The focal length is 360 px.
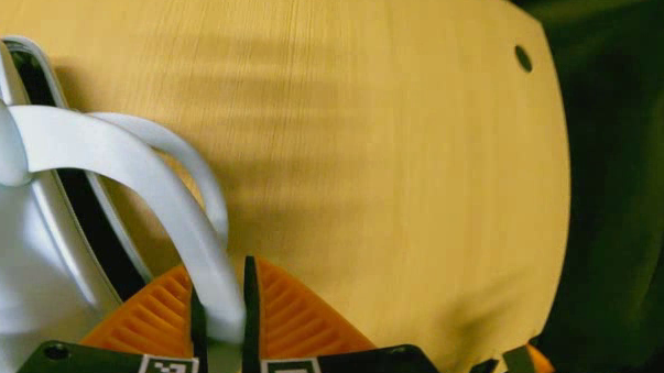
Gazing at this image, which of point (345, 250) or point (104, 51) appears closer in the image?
point (104, 51)

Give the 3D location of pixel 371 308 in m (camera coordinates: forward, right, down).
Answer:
(0.301, 0.041, 0.124)

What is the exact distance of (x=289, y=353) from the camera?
0.294 feet

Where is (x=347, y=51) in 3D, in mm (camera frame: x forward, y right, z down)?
(317, 20, -145)

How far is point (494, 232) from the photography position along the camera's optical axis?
0.394 metres

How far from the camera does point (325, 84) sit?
0.302 m

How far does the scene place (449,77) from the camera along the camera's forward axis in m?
0.383

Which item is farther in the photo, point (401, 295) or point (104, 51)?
point (401, 295)

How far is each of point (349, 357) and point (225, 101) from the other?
235 millimetres

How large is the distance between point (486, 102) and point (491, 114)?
0.018 m

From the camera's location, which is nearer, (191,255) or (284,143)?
(191,255)

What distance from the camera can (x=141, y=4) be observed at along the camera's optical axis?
8.92 inches

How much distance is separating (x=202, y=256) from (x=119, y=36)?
0.231 meters

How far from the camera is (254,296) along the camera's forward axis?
117 mm

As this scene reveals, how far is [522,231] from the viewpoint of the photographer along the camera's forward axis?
425mm

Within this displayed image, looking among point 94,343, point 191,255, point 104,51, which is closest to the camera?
point 94,343

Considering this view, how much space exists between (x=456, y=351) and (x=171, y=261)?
0.330 m

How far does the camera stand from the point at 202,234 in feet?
0.355

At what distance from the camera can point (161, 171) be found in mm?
103

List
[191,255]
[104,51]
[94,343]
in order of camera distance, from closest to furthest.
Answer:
[94,343] < [191,255] < [104,51]

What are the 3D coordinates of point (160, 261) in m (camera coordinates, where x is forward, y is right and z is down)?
(0.212, -0.110, 0.062)

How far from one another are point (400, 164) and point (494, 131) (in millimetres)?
172

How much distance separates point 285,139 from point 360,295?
0.166 m
